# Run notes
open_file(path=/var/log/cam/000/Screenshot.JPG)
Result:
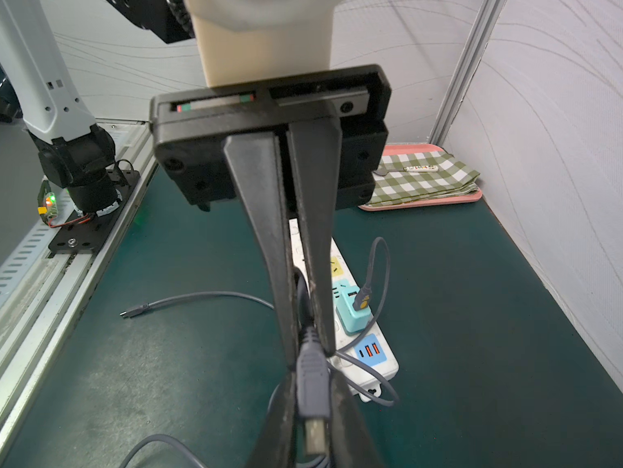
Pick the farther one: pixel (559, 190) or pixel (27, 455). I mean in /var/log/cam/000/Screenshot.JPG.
Pixel (559, 190).
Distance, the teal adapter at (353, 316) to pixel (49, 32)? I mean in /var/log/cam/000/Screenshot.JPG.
About 47.7 centimeters.
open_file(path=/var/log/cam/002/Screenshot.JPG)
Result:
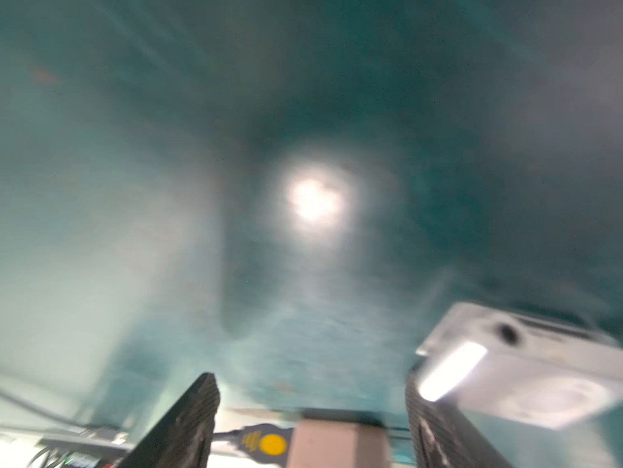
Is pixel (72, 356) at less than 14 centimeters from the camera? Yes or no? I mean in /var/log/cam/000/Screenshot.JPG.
No.
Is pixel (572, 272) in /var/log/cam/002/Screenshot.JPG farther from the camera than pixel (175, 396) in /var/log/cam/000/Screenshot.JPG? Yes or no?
No.
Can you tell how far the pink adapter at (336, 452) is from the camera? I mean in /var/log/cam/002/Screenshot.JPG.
About 12.3 centimeters.
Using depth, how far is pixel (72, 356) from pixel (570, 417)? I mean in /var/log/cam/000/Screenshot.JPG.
About 63.2 centimeters.
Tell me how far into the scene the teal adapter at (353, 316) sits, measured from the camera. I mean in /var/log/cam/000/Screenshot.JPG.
About 34.8 centimeters.
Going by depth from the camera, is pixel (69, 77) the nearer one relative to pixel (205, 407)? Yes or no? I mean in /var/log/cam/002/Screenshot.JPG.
Yes.
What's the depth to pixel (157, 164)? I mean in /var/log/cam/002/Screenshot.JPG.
About 5.5 centimeters.
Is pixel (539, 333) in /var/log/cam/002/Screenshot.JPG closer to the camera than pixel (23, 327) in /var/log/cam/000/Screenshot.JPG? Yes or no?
Yes.
